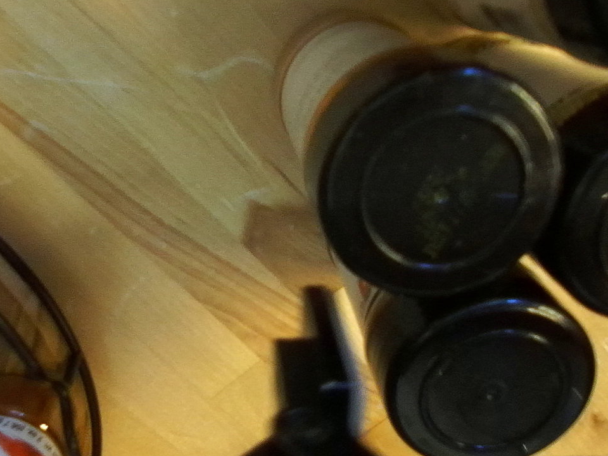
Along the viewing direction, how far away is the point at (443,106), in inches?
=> approx. 4.7 in
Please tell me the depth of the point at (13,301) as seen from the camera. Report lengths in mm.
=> approx. 210 mm
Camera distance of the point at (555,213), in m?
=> approx. 0.134 m
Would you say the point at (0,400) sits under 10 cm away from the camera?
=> no
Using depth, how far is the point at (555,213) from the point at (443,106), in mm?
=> approx. 33 mm
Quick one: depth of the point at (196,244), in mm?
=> approx. 238 mm
